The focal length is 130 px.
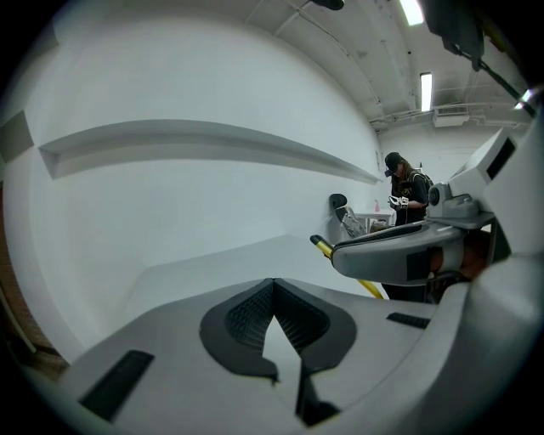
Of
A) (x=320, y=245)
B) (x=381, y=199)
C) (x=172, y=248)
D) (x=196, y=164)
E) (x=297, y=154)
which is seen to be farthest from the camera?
(x=381, y=199)

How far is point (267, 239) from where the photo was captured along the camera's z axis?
0.956 meters

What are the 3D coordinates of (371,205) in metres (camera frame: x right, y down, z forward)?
(2.254, -0.245, 2.476)

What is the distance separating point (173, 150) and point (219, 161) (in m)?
0.282

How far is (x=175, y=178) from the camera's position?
598mm

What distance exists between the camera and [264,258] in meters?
0.637

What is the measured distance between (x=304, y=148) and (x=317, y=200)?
0.535 m

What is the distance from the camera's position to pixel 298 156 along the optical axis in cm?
111.9

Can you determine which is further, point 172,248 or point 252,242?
point 252,242

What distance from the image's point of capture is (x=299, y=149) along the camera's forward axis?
1.052m

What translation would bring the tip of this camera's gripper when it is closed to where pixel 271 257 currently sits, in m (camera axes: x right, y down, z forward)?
(-0.012, 0.163, 0.544)

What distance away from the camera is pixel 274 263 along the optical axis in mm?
578

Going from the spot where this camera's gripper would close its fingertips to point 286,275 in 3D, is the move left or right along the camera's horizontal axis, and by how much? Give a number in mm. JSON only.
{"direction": "right", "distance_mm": 46}

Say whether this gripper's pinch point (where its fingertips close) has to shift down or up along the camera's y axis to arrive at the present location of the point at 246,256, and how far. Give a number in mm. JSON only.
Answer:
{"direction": "down", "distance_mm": 169}

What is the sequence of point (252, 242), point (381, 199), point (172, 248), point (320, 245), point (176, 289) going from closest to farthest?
1. point (320, 245)
2. point (176, 289)
3. point (172, 248)
4. point (252, 242)
5. point (381, 199)

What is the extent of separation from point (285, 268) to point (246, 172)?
0.661m

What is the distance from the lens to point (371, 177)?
2.427 metres

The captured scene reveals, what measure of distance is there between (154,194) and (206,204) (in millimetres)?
297

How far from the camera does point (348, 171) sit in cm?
172.5

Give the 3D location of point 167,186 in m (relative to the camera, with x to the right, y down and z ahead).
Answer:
(-0.573, -0.161, 0.574)

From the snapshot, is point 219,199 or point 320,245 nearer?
point 320,245

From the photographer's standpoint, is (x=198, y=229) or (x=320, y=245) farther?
(x=198, y=229)

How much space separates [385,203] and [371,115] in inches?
100.32

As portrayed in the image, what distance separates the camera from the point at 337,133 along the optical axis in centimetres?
128.7

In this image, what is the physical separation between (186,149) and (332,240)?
1.689 m

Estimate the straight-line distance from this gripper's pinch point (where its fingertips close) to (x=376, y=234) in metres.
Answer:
0.114

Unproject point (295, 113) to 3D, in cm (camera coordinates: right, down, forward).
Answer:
(19.0, -85.2, 88.7)
